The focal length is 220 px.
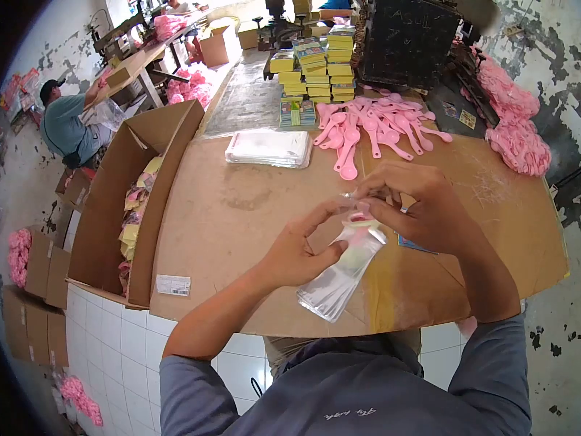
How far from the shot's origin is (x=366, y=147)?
19.06 inches

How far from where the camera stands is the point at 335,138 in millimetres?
477

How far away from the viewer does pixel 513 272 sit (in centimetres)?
30.1

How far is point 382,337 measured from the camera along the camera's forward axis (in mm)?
452

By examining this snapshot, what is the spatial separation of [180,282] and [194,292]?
3.9cm

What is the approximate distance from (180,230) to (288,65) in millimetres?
467

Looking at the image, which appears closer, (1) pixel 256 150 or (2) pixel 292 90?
(1) pixel 256 150

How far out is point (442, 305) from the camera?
330 mm

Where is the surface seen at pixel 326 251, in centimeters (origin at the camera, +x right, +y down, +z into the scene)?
(4.2, 3.9, 26.0)

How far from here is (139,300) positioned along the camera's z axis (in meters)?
0.354

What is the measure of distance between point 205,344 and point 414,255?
399 millimetres

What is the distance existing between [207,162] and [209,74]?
7.563ft

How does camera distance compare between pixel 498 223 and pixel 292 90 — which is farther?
pixel 292 90

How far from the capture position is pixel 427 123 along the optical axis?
50.6 centimetres

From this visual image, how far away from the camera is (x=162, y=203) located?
0.470m

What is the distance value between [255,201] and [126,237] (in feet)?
1.728

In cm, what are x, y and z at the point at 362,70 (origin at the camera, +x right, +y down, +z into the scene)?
(16.4, -36.0, 43.7)

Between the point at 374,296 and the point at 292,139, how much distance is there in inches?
14.23

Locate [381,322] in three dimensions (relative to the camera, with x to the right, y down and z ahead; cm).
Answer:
(15.5, 18.4, 33.7)

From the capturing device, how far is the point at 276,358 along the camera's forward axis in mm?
514

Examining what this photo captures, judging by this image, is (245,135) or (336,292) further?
(245,135)
